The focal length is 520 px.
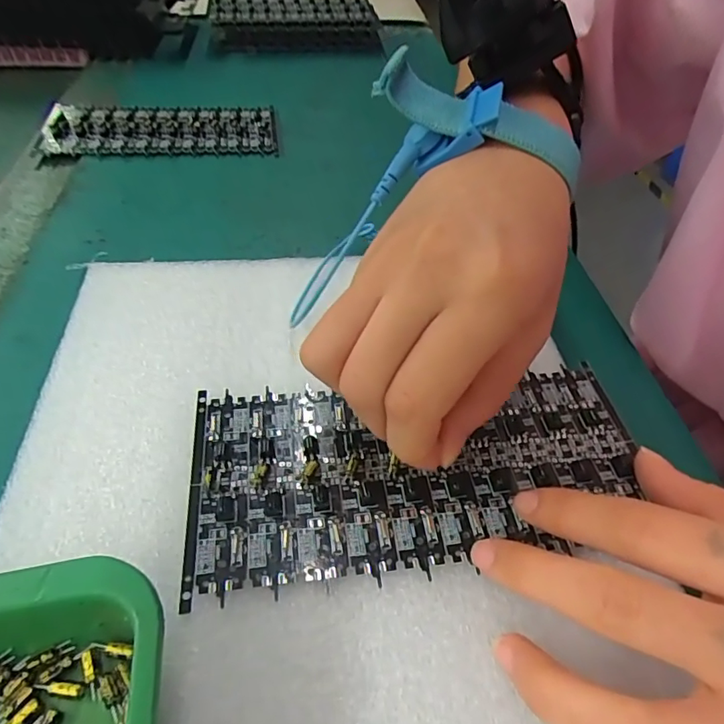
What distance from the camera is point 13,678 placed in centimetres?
13.4

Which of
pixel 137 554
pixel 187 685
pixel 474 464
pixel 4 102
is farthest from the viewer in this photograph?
pixel 4 102

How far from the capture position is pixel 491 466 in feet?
0.624

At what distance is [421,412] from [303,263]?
0.481 feet

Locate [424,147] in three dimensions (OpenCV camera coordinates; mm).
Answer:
(23, -79, 190)

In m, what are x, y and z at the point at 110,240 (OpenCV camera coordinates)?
(-0.142, -0.068, 0.290)

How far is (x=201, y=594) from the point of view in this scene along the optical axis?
154 millimetres

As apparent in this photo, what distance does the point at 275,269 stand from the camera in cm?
26.6

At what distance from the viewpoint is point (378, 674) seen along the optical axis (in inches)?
5.69

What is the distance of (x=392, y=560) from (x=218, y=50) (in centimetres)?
54.7

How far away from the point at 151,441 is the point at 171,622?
6.7cm

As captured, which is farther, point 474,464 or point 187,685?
point 474,464

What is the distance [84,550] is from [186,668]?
51 mm

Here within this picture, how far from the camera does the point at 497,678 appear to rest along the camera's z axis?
14.6cm

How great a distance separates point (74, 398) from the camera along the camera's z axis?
20.3 cm

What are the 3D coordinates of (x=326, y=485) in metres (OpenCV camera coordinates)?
(-0.012, 0.043, 0.181)

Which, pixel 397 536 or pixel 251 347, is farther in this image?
pixel 251 347

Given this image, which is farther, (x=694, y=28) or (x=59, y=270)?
(x=59, y=270)

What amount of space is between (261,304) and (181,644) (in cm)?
14.8

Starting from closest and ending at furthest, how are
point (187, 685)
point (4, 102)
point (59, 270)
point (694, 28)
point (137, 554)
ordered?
point (187, 685) → point (137, 554) → point (694, 28) → point (59, 270) → point (4, 102)

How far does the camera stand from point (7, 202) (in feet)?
1.021

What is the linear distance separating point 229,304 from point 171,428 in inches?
2.85

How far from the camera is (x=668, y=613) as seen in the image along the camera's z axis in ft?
0.393
